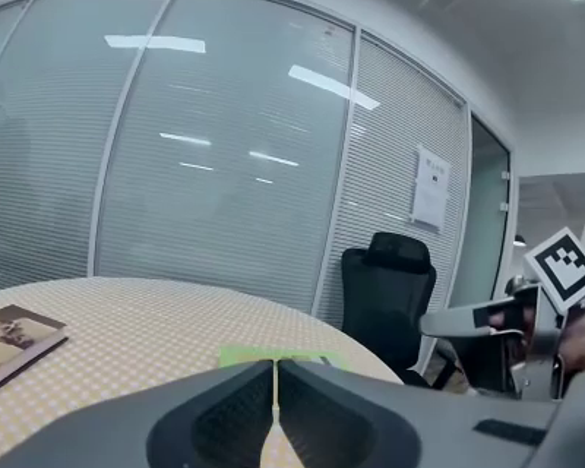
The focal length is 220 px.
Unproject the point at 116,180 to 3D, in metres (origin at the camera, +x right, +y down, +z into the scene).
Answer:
(-0.756, -0.251, 0.784)

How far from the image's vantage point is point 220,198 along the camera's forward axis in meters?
0.934

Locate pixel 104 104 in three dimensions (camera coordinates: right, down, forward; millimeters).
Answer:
(-833, -622, 736)

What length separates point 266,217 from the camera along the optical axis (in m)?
1.002

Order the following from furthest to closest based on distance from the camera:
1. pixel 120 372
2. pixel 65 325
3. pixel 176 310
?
pixel 176 310 > pixel 65 325 > pixel 120 372

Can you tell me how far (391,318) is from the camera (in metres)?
0.993

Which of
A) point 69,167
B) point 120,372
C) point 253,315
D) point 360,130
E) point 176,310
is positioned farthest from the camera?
point 360,130

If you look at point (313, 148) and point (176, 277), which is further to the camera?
point (313, 148)

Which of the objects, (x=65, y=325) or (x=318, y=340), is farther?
(x=318, y=340)

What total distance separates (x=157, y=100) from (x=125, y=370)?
1.068m

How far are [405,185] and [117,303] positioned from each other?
145.4 cm

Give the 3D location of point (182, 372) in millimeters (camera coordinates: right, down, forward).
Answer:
(-177, 225, 292)

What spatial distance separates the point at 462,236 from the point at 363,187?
94.6 centimetres

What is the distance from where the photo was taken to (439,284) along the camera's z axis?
4.579 ft

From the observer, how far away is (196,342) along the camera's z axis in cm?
39.4

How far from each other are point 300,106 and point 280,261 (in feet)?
2.526

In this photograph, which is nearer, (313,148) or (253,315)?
(253,315)

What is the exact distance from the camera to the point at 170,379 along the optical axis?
26.6 cm

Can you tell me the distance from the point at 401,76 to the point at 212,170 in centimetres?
133.6

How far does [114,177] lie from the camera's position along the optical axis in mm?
781

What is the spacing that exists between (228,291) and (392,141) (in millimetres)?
1196

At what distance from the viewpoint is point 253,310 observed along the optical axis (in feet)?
2.157

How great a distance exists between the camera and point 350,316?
1.007 m
